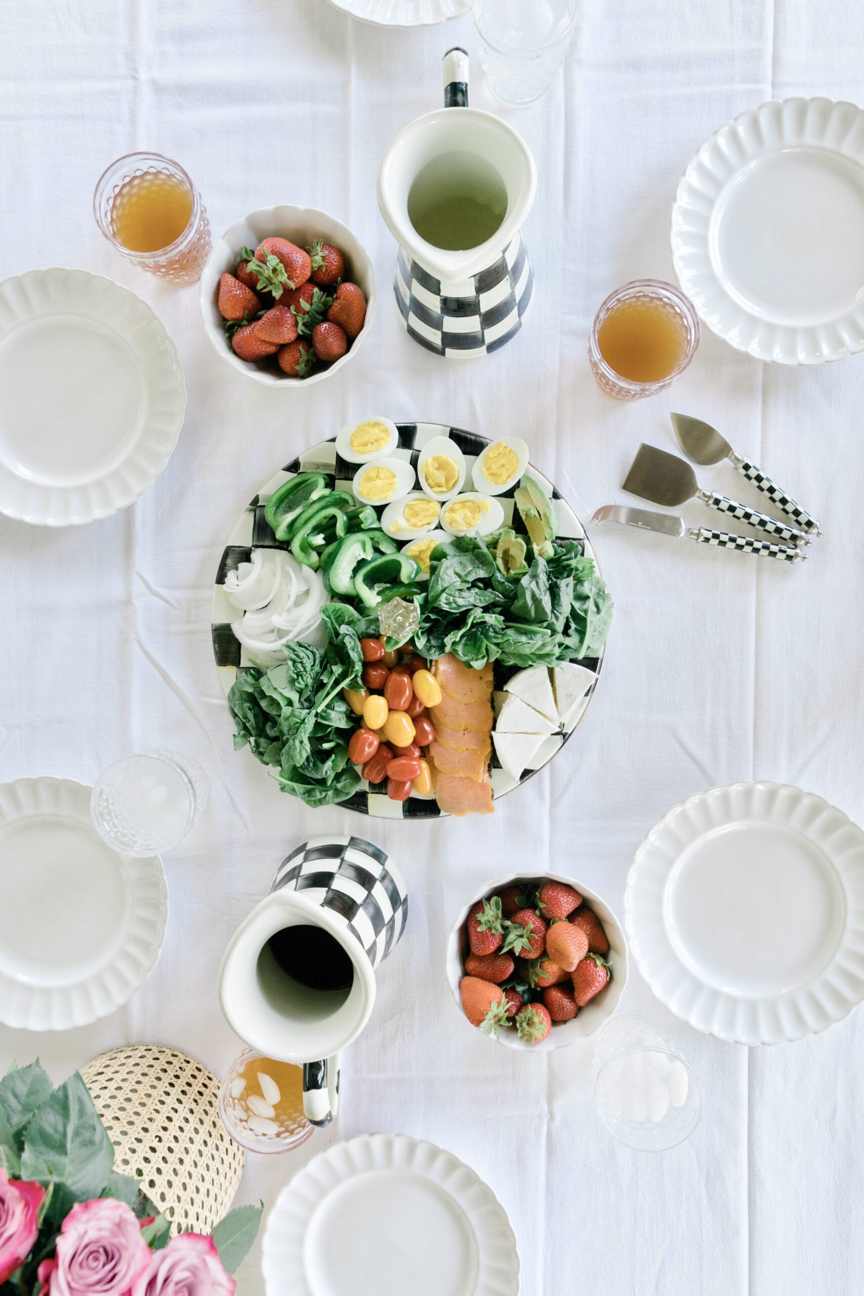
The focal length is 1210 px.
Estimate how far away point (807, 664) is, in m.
1.152
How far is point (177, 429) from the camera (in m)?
1.114
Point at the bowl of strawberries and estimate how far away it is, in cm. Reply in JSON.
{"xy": [536, 962], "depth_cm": 108.3}
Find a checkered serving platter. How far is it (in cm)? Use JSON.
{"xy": [343, 477], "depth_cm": 109.6}
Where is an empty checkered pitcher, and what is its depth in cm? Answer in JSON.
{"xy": [315, 961], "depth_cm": 105.0}
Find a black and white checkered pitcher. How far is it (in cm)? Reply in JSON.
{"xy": [456, 214], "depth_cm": 105.9}
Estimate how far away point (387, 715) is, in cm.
104.4
